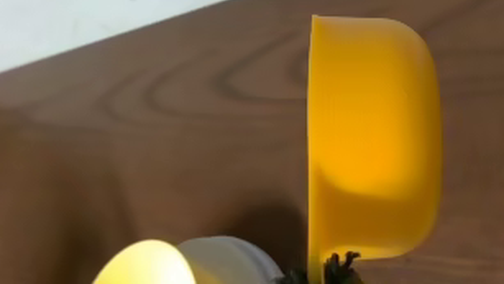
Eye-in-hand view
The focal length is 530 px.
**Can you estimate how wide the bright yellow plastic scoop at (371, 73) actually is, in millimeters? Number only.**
26

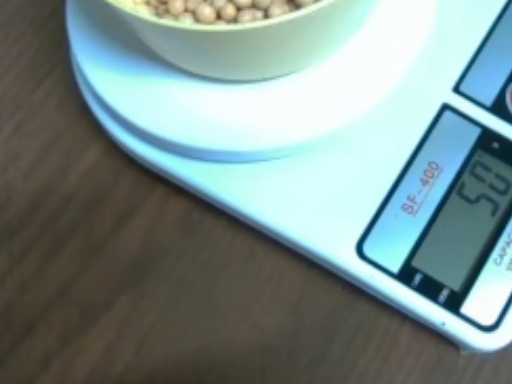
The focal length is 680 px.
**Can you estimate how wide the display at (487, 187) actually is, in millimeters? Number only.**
19

